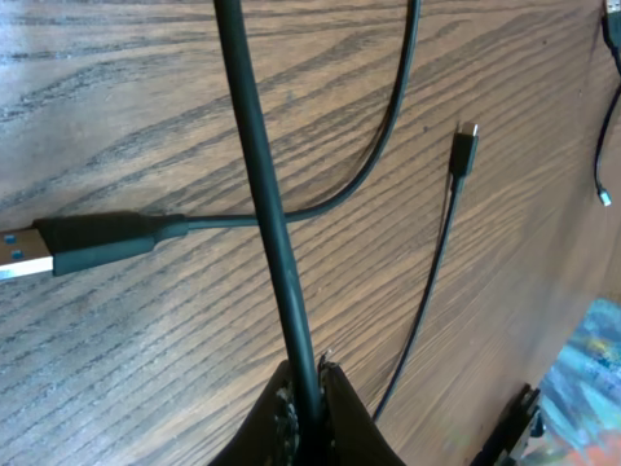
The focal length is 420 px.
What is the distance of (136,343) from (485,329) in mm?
339

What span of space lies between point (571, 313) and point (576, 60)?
0.485m

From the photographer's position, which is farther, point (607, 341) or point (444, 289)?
point (607, 341)

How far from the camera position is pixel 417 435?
343mm

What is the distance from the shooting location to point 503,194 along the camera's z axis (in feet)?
1.063

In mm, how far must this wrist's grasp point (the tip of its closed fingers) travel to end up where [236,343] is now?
79

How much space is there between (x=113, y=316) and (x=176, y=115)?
0.209 feet

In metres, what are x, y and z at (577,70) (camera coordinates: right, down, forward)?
(0.237, -0.144, 0.366)

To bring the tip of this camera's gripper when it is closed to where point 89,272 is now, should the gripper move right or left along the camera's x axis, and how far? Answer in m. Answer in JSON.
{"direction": "left", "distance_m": 0.063}

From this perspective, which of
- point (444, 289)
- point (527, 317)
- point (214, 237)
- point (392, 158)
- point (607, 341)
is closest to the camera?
point (214, 237)

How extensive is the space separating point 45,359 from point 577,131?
47.5 centimetres

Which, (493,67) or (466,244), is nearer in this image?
(493,67)

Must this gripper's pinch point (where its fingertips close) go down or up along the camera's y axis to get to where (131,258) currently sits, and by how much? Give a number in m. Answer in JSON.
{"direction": "up", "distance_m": 0.026}

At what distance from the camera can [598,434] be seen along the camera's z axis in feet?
3.303

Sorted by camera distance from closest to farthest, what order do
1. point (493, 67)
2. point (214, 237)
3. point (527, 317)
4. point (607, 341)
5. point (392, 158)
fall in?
point (214, 237) → point (392, 158) → point (493, 67) → point (527, 317) → point (607, 341)

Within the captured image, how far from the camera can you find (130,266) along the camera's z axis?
12.7cm

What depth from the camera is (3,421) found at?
11.5 centimetres

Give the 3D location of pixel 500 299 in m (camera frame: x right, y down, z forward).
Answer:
(0.180, 0.063, 0.396)

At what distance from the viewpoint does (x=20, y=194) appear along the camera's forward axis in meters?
0.103

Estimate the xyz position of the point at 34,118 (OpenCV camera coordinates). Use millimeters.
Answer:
(-66, -27, 100)

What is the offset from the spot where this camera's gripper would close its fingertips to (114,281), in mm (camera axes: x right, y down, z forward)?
(-59, -19, 30)

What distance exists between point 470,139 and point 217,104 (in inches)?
6.58

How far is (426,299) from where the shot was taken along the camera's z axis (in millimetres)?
277

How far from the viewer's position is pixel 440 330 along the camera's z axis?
1.029 feet

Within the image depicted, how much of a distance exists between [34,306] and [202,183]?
0.058m

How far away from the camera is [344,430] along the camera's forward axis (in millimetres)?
63

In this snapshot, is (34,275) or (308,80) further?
(308,80)
